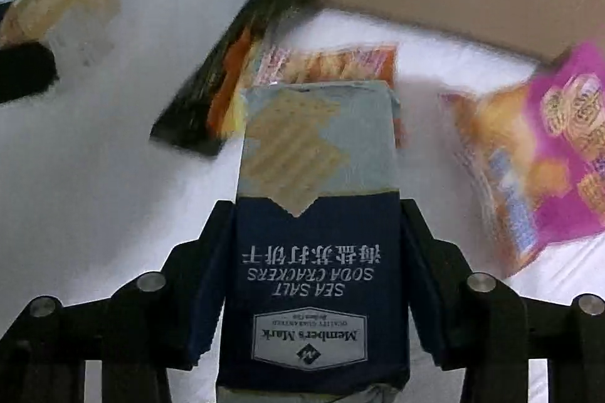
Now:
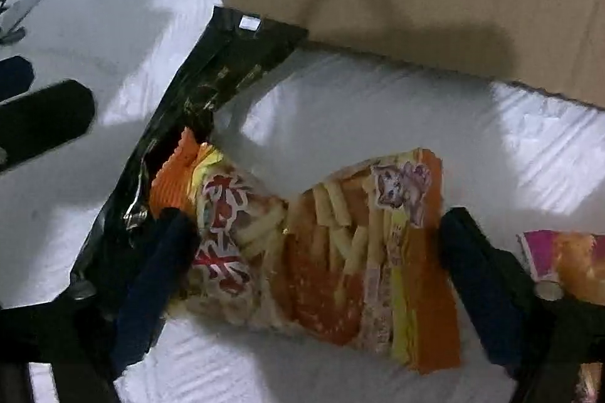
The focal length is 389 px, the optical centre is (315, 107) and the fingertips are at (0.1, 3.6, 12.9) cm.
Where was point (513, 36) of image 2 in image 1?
[454, 2]
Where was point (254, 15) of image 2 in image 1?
out of view
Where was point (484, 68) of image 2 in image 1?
[431, 18]
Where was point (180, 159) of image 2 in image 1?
[241, 44]
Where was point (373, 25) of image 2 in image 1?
out of view
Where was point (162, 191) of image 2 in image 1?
[231, 60]
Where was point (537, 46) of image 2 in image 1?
[469, 9]
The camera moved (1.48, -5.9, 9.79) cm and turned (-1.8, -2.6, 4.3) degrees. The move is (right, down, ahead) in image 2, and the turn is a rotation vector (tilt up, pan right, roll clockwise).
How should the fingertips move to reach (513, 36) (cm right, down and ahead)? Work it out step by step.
Match in image 1: (454, 2)
Lens distortion: too large to triangulate
Depth: about 12.5 cm
Right of the camera: about 7.1 cm
Down from the camera: about -2.6 cm
From the fingertips = (right, down, depth) - fingertips = (7.1, -2.6, 12.5) - (0.1, 3.6, 12.9) = (7.0, -6.2, -0.4) cm
Would the fingertips close on that exact spot? no
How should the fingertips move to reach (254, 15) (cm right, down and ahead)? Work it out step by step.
Match in image 1: out of view, so can't triangulate
Depth: about 17.0 cm
Right of the camera = (x - centre x) * depth / focal length = (254 - 315) * 17.0 / 389 = -2.7 cm
Down from the camera = (y - centre y) * depth / focal length = (15 - 107) * 17.0 / 389 = -4.0 cm
From the fingertips = (right, down, depth) - fingertips = (-2.7, -4.0, 17.0) - (0.1, 3.6, 12.9) = (-2.8, -7.6, 4.1) cm
Would the fingertips close on that exact spot? no
